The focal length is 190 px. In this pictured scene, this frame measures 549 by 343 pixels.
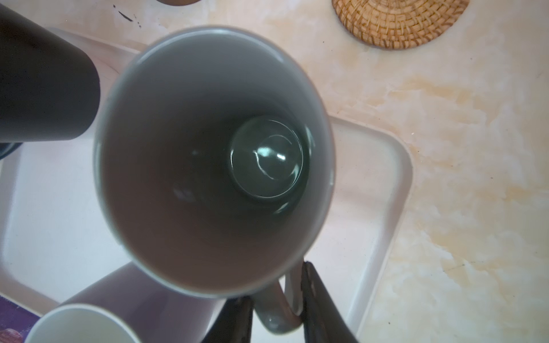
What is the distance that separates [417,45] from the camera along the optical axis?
152mm

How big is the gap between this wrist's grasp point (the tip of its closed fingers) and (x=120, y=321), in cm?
8.5

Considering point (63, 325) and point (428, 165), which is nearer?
point (63, 325)

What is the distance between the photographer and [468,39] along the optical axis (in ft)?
0.49

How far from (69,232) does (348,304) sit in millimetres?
289

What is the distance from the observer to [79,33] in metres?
0.19

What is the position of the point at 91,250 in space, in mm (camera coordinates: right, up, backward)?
(-195, -85, -202)

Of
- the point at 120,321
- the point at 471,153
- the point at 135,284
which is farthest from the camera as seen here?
the point at 471,153

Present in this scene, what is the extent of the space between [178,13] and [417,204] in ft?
0.88

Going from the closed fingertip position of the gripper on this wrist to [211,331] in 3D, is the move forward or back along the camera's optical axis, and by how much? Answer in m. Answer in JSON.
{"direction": "back", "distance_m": 0.036}

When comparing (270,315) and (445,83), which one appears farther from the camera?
(445,83)

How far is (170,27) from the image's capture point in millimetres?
183

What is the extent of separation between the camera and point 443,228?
0.16 meters

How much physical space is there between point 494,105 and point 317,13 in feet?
0.51

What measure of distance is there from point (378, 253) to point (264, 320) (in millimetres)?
124

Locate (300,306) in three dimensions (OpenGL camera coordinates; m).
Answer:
(0.010, -0.056, -0.080)

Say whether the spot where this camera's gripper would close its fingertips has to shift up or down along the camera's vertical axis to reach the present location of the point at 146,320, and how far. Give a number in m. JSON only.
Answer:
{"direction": "down", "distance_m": 0.032}

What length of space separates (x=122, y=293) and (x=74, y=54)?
0.16 meters

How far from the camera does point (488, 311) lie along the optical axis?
0.514ft

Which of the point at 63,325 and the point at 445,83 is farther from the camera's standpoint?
the point at 445,83

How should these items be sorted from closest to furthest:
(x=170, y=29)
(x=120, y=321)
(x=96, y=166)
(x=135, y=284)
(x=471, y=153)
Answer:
1. (x=96, y=166)
2. (x=120, y=321)
3. (x=135, y=284)
4. (x=471, y=153)
5. (x=170, y=29)

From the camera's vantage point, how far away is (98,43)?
0.19 meters

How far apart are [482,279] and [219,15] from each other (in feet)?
1.01

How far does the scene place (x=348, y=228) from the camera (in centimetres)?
16.6

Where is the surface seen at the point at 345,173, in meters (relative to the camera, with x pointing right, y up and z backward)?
(0.059, -0.008, -0.164)

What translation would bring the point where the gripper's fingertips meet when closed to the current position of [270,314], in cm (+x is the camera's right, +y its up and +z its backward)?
(-0.1, -0.4, 2.0)

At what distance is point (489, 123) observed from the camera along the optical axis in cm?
15.1
